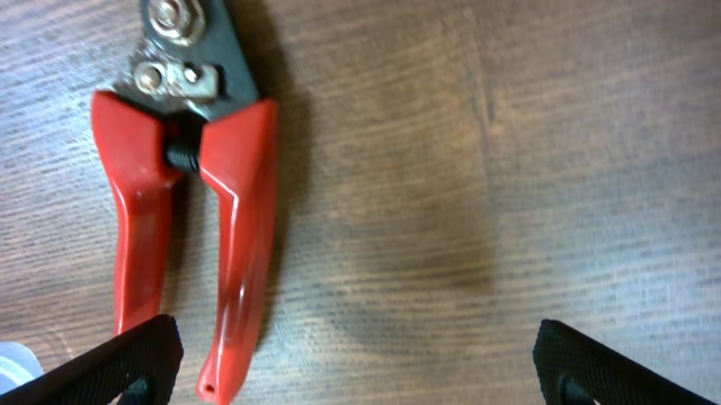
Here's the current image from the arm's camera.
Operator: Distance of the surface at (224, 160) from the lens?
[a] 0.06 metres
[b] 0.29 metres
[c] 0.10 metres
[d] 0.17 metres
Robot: c
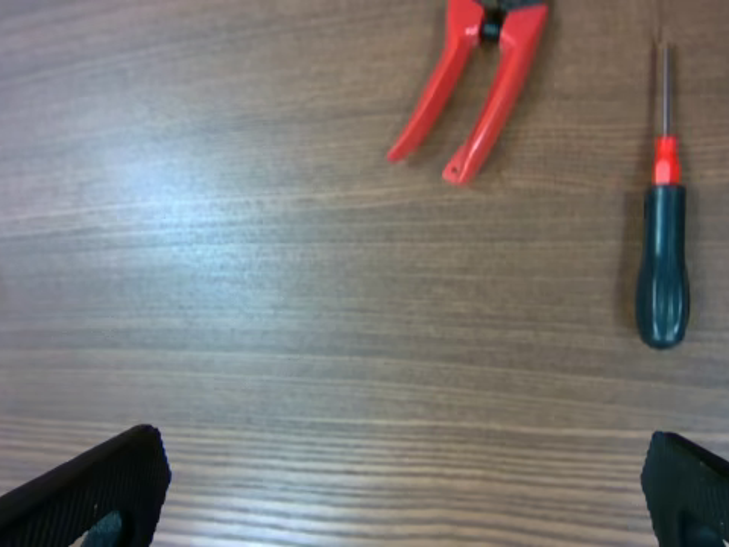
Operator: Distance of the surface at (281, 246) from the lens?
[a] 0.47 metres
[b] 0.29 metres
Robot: b
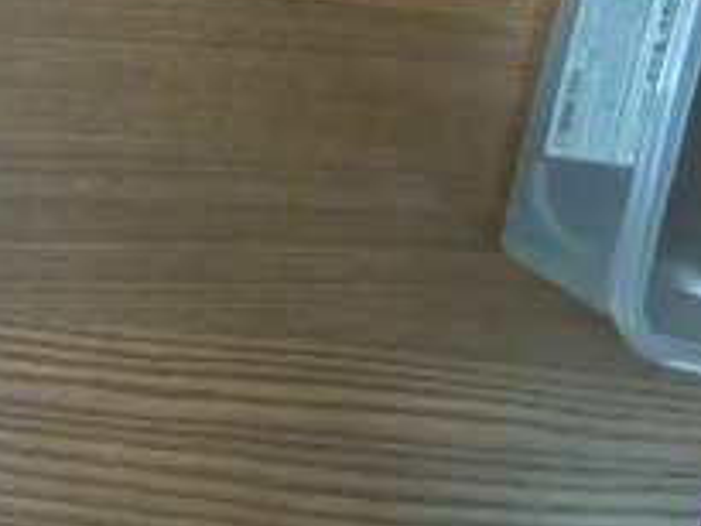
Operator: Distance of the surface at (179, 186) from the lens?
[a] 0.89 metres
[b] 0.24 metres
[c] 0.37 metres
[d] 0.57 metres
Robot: c
